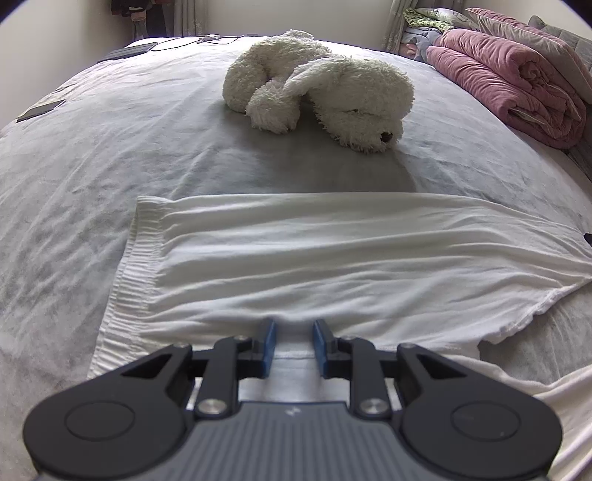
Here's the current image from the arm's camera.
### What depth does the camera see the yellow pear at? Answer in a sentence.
This image doesn't seem to have a yellow pear in it.

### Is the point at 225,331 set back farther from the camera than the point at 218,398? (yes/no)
yes

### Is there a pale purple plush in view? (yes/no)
no

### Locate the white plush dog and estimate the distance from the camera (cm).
322,89, 26 cm

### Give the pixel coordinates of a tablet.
128,52

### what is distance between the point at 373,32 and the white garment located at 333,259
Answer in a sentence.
The point at 373,32 and the white garment located at 333,259 are 229 cm apart.

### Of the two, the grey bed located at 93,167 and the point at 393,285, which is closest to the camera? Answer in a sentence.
For the grey bed located at 93,167 versus the point at 393,285, closer to the camera is the point at 393,285.

